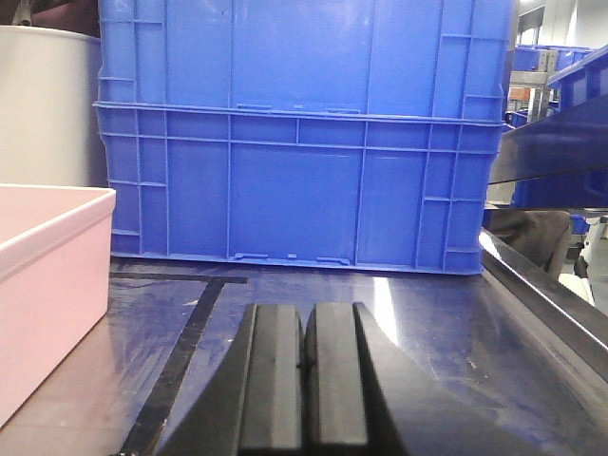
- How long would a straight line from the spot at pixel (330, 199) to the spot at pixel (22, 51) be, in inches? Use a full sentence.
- The vector from the spot at pixel (330, 199) to the spot at pixel (22, 51) has a length of 13.0 inches.
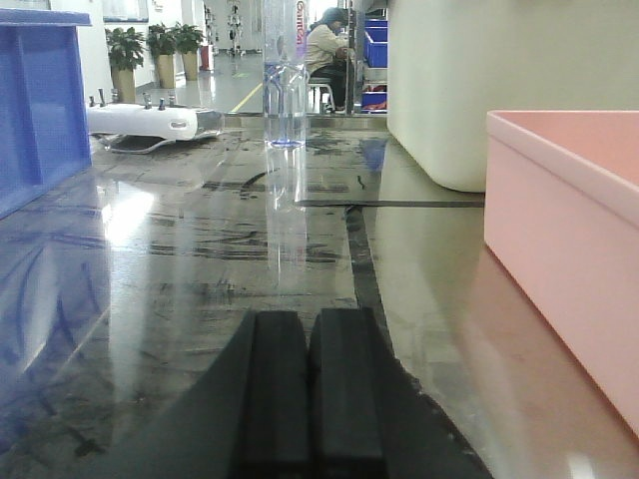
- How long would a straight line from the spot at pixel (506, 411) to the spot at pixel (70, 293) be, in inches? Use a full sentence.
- The vector from the spot at pixel (506, 411) to the spot at pixel (70, 293) has a length of 9.7 inches.
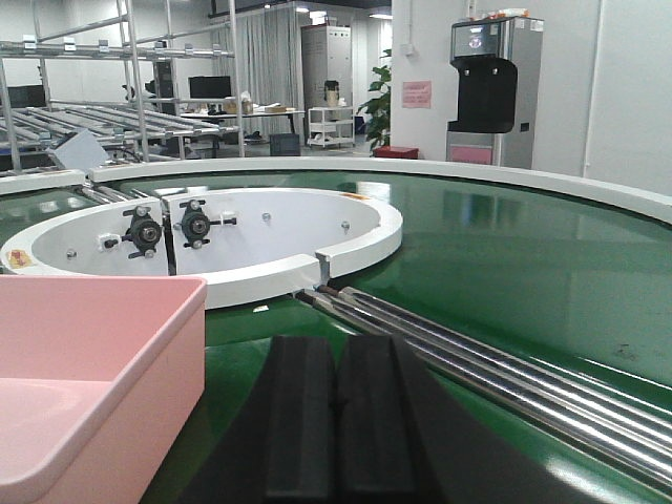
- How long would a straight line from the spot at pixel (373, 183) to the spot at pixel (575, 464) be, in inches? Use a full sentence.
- The vector from the spot at pixel (373, 183) to the spot at pixel (575, 464) has a length of 41.5 inches.
